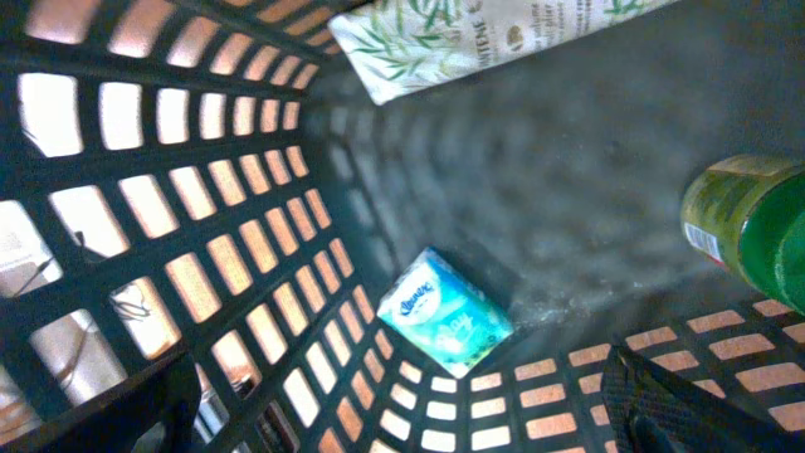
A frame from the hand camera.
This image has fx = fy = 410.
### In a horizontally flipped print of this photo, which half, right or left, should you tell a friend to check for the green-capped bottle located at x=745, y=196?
left

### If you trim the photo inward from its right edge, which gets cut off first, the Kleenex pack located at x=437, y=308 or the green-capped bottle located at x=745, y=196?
the green-capped bottle

